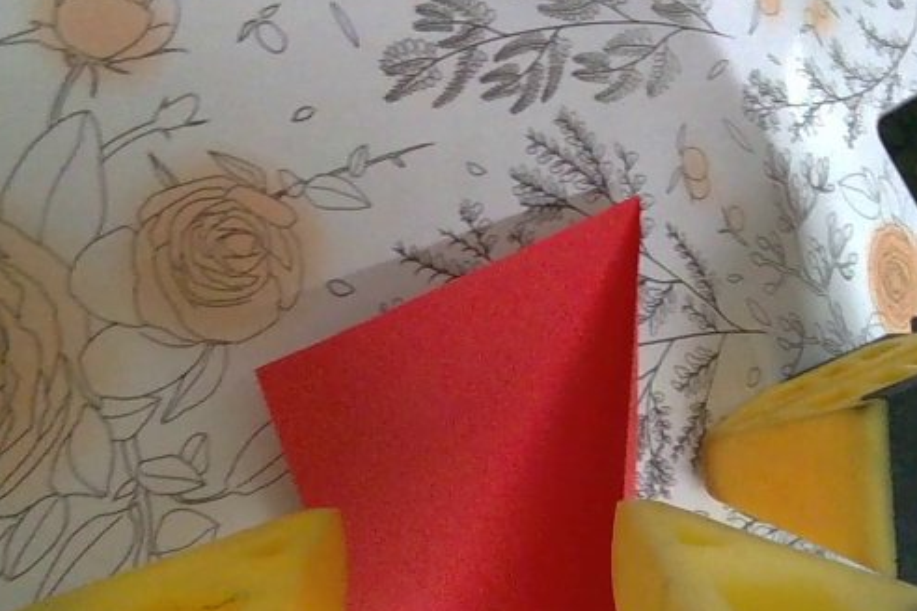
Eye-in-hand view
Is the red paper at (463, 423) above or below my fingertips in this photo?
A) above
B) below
A
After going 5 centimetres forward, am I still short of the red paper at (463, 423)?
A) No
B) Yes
A
